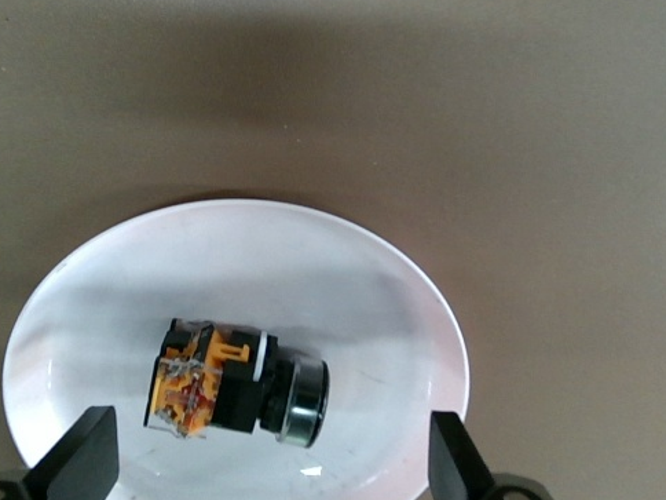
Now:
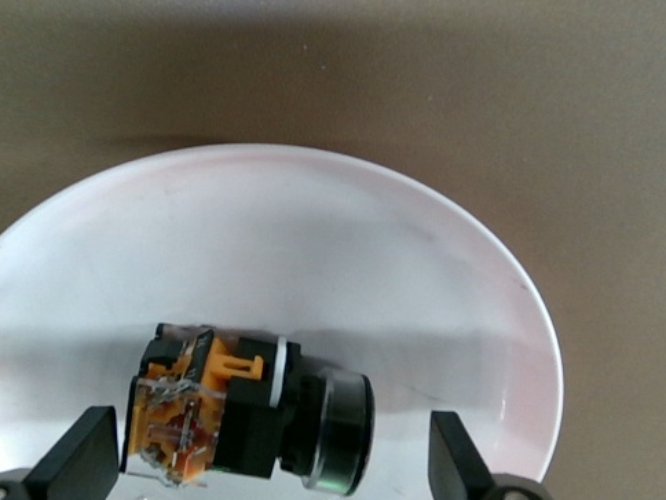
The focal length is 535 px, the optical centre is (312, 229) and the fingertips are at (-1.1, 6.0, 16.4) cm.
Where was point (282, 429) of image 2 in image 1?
[261, 398]
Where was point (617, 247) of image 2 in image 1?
[515, 270]
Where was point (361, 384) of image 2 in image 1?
[320, 368]
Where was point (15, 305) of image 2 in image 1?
[68, 303]
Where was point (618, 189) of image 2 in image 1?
[516, 228]
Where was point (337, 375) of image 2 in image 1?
[303, 360]
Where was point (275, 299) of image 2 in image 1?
[261, 303]
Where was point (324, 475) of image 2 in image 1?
[290, 432]
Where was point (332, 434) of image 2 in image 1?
[297, 403]
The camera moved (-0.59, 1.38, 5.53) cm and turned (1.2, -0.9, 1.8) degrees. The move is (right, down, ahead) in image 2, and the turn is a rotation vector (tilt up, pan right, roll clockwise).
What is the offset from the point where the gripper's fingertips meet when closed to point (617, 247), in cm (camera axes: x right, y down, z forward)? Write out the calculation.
In image 1: (515, 270)
Lens distortion: small
Without the rotation = (515, 270) rotated by (-1.2, 0.9, -1.8) degrees = (526, 275)
Shift in x = 526 − 617 = -91 px
Pixels from centre = 526 − 312 = 214 px
Depth = (focal length × move right − pixels from centre × move ahead) ÷ shift = (535 × (-0.59) − 214 × 5.53) ÷ (-91) = (-315.65 − 1183.42) ÷ (-91) = -1499.07 ÷ (-91) = 16.5 cm
Right of the camera = (x − centre x) × depth ÷ focal length = (617 − 312) × 16.5 ÷ 535 = 9.4 cm
Down from the camera = (y − centre y) × depth ÷ focal length = (247 − 229) × 16.5 ÷ 535 = 0.6 cm
From the fingertips = (right, down, depth) − fingertips = (9.4, 0.6, 16.5) − (-1.1, 6.0, 16.4) = (10.5, -5.4, 0.1) cm
Between the fingers? no
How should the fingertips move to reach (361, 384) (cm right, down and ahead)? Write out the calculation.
In image 1: (320, 368)
Lens distortion: small
Without the rotation = (320, 368) rotated by (-1.2, 0.9, -1.8) degrees = (333, 380)
Shift in x = 333 − 361 = -28 px
Pixels from centre = 333 − 312 = 21 px
Depth = (focal length × move right − pixels from centre × move ahead) ÷ shift = (535 × (-0.59) − 21 × 5.53) ÷ (-28) = (-315.65 − 116.13) ÷ (-28) = -431.78 ÷ (-28) = 15.4 cm
Right of the camera = (x − centre x) × depth ÷ focal length = (361 − 312) × 15.4 ÷ 535 = 1.4 cm
Down from the camera = (y − centre y) × depth ÷ focal length = (384 − 229) × 15.4 ÷ 535 = 4.5 cm
From the fingertips = (right, down, depth) − fingertips = (1.4, 4.5, 15.4) − (-1.1, 6.0, 16.4) = (2.5, -1.5, -1.0) cm
Between the fingers? maybe
